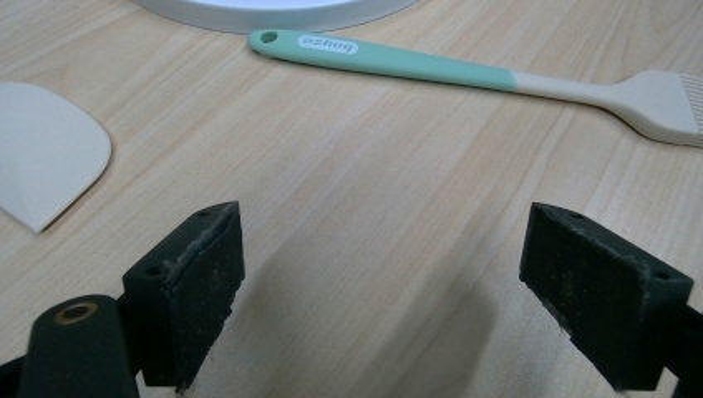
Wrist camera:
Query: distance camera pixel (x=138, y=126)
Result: 5.2in
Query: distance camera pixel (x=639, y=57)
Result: 6.3in
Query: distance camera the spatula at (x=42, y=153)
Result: 5.0in
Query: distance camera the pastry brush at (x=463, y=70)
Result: 5.6in
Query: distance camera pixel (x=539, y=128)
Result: 5.5in
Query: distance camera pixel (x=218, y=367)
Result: 3.9in
